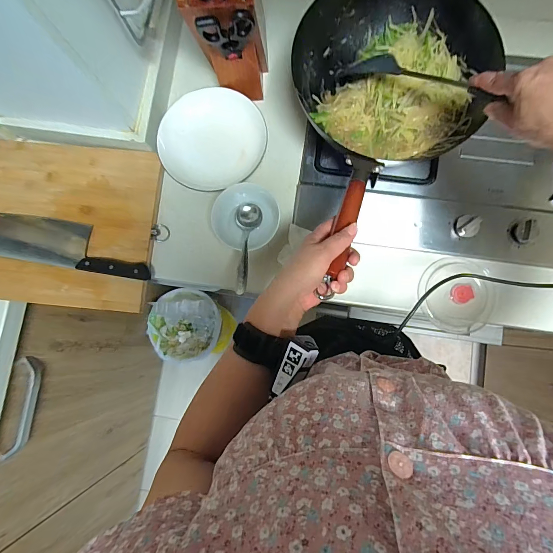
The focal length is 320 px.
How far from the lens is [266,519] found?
0.604ft

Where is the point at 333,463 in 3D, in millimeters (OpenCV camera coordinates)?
(38, 124, 207)

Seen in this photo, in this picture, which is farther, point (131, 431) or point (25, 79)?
point (131, 431)

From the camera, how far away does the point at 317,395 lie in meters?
0.258

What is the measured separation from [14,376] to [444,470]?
2.616 feet

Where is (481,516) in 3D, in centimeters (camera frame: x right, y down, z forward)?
(11.0, 12.8, 16.0)

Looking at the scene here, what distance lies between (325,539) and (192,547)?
3.09 inches

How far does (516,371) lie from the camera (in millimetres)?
1027

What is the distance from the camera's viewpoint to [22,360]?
2.312 ft

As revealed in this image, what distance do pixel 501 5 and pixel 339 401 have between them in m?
1.247

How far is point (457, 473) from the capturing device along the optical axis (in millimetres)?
185

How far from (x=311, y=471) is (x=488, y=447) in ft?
0.380

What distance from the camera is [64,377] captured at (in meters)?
0.829

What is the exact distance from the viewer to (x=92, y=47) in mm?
495

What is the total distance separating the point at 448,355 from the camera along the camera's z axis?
4.426ft

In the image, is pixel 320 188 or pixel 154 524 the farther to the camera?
pixel 320 188

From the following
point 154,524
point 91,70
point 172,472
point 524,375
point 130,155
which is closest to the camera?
point 154,524

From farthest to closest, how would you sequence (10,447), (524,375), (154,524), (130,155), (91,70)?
(524,375) → (10,447) → (130,155) → (91,70) → (154,524)

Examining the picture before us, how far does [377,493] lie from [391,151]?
49.5 cm

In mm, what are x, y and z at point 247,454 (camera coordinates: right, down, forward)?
(-20, 133, 237)

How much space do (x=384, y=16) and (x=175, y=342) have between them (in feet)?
3.682

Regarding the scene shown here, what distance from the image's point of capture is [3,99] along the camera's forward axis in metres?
0.649

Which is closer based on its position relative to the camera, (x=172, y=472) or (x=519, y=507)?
(x=519, y=507)
